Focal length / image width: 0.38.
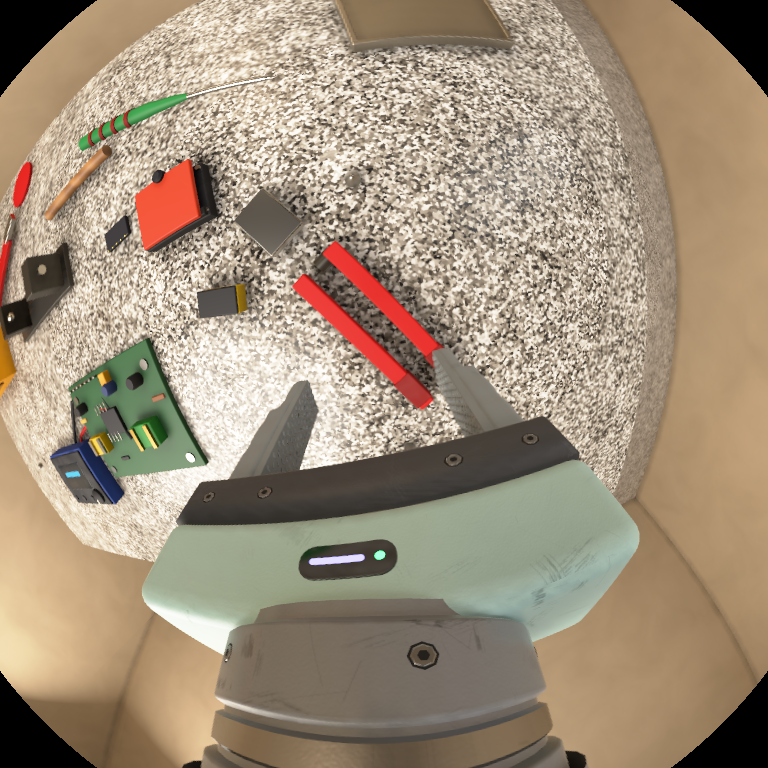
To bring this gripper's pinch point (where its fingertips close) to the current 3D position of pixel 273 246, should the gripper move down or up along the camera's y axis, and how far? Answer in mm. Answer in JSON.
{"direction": "up", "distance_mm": 130}

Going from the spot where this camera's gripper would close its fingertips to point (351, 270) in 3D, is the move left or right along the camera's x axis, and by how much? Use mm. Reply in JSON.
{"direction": "left", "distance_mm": 24}

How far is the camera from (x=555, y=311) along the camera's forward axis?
11.75 inches

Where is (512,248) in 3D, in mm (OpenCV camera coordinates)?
(140, -148, 270)

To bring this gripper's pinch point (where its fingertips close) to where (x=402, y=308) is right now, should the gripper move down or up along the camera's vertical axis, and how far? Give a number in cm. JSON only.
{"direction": "up", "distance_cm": 7.2}

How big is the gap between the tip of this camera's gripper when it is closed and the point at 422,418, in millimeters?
175

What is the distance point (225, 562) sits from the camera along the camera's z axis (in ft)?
0.16

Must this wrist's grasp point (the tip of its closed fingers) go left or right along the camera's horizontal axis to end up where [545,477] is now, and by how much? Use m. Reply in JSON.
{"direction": "right", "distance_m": 0.041}

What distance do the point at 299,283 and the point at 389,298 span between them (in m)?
0.09

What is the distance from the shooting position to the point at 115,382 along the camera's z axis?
0.985 feet

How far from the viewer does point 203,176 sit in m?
0.21

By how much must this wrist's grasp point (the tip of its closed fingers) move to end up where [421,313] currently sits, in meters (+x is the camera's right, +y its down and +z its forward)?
(0.047, -0.073, 0.112)

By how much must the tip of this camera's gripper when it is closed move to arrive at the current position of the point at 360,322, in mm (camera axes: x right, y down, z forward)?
(-18, -63, 114)

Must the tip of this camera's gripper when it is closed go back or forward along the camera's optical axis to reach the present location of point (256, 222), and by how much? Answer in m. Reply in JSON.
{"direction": "forward", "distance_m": 0.045}

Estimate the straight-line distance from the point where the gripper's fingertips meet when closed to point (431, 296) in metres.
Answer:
0.15

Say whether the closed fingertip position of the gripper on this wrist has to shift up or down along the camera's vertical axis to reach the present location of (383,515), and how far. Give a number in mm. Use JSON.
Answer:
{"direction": "down", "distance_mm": 28}

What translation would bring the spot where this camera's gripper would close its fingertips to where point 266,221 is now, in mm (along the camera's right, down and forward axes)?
(-106, -155, 46)

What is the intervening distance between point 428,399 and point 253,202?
27.5cm

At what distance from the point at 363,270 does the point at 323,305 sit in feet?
0.17

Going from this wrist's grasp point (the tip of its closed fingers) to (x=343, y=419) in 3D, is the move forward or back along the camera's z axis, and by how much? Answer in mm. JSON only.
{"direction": "forward", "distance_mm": 158}
